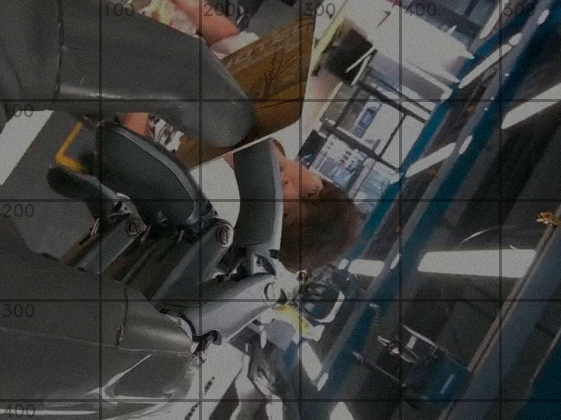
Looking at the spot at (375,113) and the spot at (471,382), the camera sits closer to the spot at (471,382).
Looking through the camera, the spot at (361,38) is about 2.99 m away.
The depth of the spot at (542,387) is 1.87 m.
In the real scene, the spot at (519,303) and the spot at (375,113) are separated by 3.47 m, point to point.
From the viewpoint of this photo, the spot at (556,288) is 2.24 m away.
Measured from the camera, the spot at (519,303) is 2.16 m away.
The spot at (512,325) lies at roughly 2.15 m from the camera.
